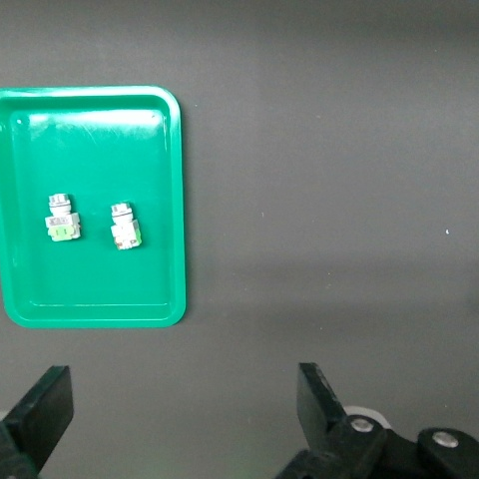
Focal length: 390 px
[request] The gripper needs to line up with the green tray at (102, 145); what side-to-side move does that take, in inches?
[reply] 5.6 to the left
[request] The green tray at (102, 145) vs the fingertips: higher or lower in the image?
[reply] higher
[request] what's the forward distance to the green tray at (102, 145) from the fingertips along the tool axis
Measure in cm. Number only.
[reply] 38.9
